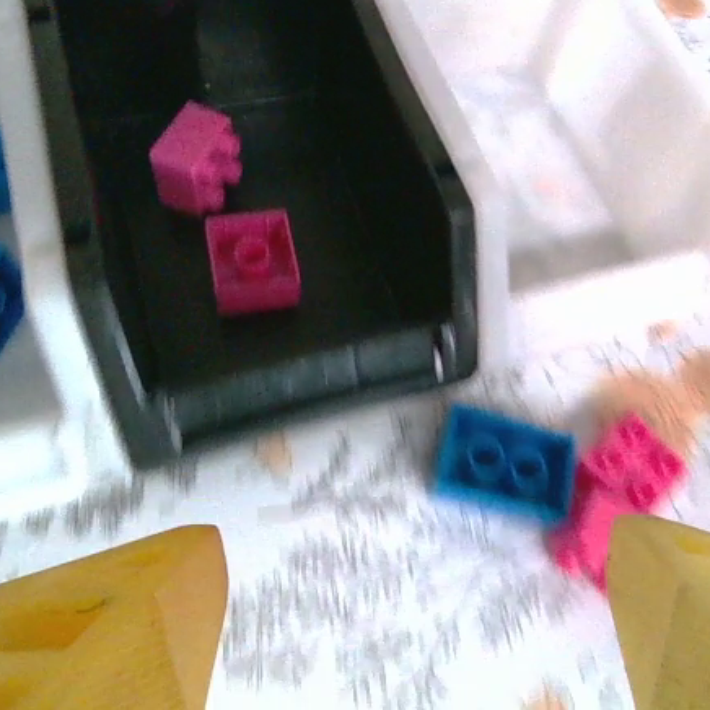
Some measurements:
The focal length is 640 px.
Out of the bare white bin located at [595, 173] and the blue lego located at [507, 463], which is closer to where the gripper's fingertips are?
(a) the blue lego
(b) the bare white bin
a
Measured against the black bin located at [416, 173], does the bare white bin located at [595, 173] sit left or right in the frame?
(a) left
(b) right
b
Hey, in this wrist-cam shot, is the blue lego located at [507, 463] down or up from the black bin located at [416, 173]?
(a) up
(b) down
b
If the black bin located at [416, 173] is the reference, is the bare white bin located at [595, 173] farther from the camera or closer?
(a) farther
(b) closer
a
